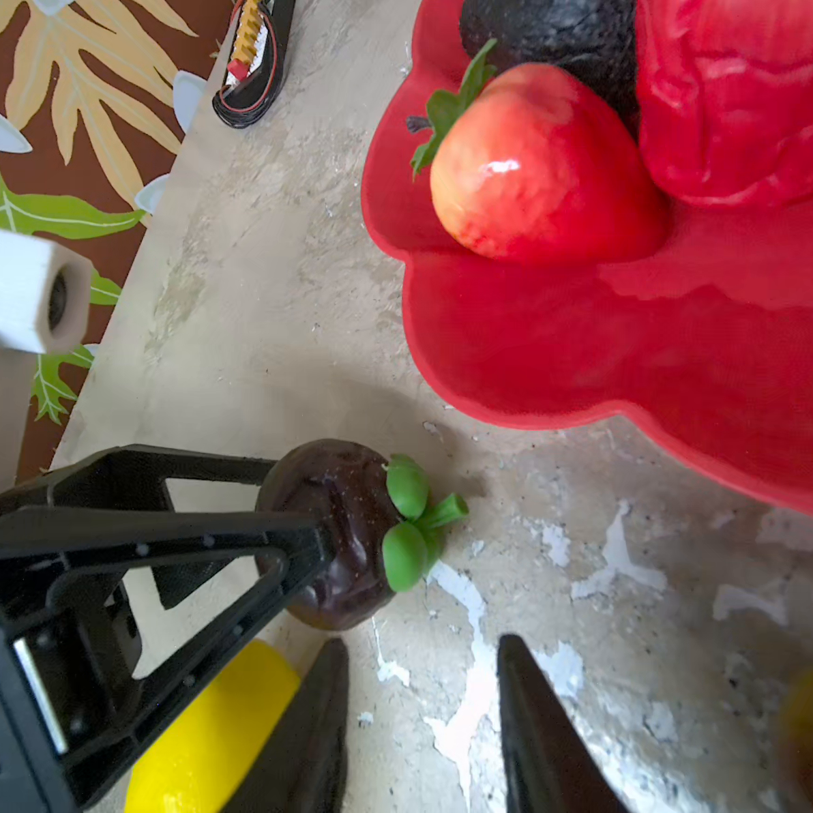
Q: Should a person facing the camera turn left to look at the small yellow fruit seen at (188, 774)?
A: no
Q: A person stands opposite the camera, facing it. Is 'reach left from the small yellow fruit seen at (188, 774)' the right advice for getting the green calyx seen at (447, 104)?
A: yes
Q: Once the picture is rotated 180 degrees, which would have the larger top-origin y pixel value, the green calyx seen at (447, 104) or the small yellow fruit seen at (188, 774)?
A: the green calyx
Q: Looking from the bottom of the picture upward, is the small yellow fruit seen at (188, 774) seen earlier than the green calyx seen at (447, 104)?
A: yes
